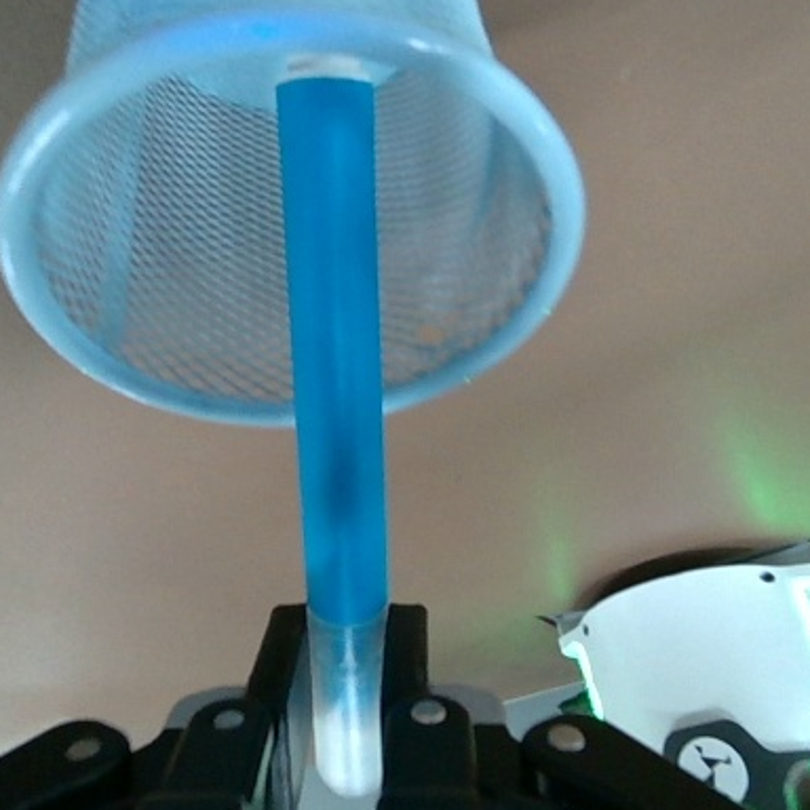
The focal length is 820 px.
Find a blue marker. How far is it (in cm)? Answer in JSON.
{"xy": [334, 412], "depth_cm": 13.1}
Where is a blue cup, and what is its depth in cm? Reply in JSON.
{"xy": [203, 205], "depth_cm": 17.5}
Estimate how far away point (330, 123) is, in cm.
11.9
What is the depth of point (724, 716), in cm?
46.1
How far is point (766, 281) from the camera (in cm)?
29.7
